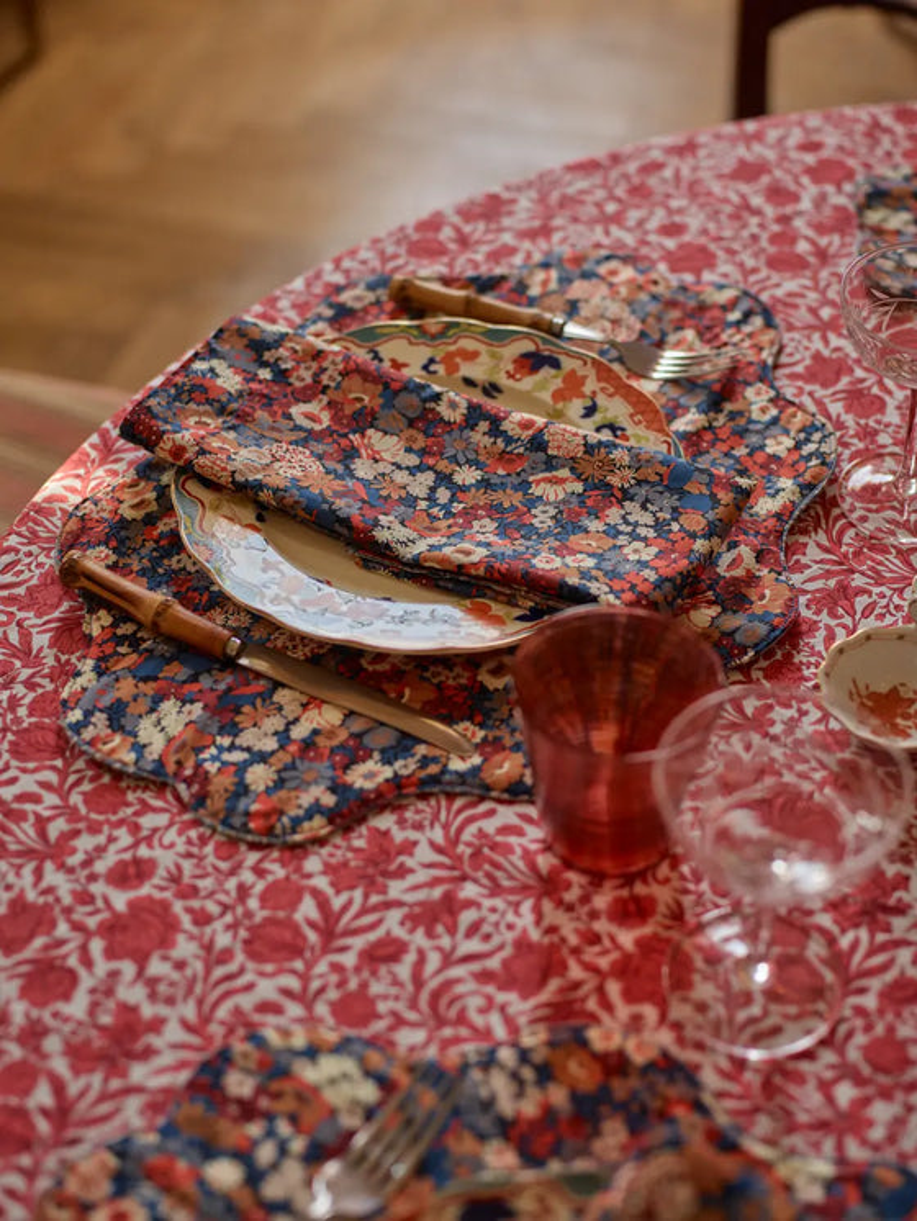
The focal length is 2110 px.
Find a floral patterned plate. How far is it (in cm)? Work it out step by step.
Position in the image: (329, 583)
Endpoints: (179, 524), (506, 645)
Size in the image = √((506 - 179)² + (645 - 524)²) = 349 px
True size ≈ 16.4 cm
Depth = focal length · true size / size in the image = 2110 · 16.4 / 349 = 99.2 cm
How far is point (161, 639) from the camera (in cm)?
99.3
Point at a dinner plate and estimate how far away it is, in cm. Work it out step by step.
Position in the image: (369, 594)
Endpoints: (251, 609), (595, 359)
Size in the image = √((595 - 251)² + (609 - 359)²) = 425 px
True size ≈ 20.5 cm
Depth = focal length · true size / size in the image = 2110 · 20.5 / 425 = 101.8 cm
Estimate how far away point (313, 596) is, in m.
0.988
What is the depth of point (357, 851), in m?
0.913
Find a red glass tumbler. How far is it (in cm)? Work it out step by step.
Position in the image: (605, 727)
Endpoints: (591, 871), (618, 609)
Size in the image = √((618 - 591)² + (871 - 609)²) = 263 px
True size ≈ 11.1 cm
Depth = focal length · true size / size in the image = 2110 · 11.1 / 263 = 89.1 cm
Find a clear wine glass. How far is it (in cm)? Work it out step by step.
Position in the image: (768, 858)
Endpoints: (749, 1058), (788, 688)
Size in the image = √((788 - 749)² + (1058 - 688)²) = 372 px
True size ≈ 15.3 cm
Depth = focal length · true size / size in the image = 2110 · 15.3 / 372 = 86.8 cm
